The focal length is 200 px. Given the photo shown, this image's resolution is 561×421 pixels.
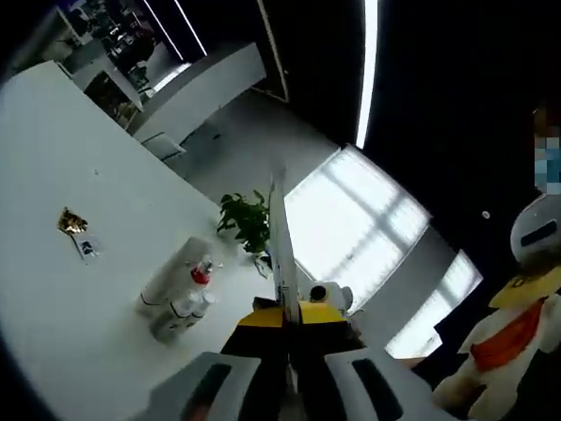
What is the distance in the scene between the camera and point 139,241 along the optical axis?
399 millimetres

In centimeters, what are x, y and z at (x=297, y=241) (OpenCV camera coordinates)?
(23.2, 41.4, 263.2)

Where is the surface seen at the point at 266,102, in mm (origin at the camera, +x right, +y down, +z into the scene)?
(-281, -2132, 3511)

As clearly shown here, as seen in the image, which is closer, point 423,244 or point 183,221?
point 183,221

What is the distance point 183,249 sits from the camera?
24.7 cm

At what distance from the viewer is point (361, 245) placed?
8.005 ft

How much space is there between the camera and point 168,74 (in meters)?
4.379

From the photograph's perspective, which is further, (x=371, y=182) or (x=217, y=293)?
(x=371, y=182)

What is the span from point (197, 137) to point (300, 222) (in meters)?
2.608

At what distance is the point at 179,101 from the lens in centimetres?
223.6

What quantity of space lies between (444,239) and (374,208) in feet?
4.044

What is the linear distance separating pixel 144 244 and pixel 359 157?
302.6cm

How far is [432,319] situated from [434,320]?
4.3cm

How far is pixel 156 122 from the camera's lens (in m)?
2.218

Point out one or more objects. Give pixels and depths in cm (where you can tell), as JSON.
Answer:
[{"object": "plush toy", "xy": [526, 316]}, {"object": "red-collared pump bottle", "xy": [201, 274], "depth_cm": 30.5}, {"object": "flat card", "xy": [281, 260]}, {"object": "bottles", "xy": [180, 302], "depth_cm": 24.2}, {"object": "white table", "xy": [65, 175]}, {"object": "potted plant", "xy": [246, 220], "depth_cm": 104.4}]

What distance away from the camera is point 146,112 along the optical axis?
2.131 m

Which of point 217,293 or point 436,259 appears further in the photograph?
point 436,259

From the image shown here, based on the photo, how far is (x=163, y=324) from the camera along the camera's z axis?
9.19 inches
